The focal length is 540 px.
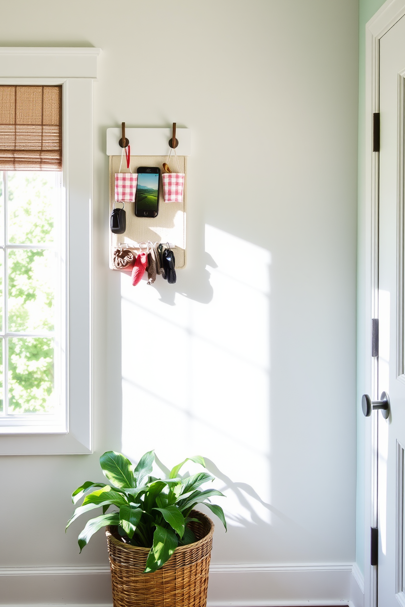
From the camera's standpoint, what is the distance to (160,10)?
2.09m

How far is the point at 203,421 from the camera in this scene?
2.22m

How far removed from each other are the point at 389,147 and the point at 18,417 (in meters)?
1.79

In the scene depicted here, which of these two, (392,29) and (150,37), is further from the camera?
(150,37)

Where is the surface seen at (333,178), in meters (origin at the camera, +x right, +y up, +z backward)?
(0.53, 0.51, -2.16)

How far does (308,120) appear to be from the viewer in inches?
84.3

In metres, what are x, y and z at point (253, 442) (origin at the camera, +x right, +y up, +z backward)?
(0.21, -0.57, -2.23)

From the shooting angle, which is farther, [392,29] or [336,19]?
[336,19]

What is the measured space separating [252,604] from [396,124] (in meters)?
1.93

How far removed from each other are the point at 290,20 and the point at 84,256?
1.25 meters

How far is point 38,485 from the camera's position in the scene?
220 centimetres

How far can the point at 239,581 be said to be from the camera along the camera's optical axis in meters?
2.23

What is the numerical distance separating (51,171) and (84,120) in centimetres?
25

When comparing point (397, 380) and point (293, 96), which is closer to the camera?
point (397, 380)

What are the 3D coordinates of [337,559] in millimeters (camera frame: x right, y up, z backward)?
(557, -1058, -2260)

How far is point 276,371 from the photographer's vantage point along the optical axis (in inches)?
87.1

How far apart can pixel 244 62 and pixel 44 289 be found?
4.08 feet

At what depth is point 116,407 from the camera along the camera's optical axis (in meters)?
2.20

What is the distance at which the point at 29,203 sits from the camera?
222 cm

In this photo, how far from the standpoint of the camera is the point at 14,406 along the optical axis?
7.46 ft

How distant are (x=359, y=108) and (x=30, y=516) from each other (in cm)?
211
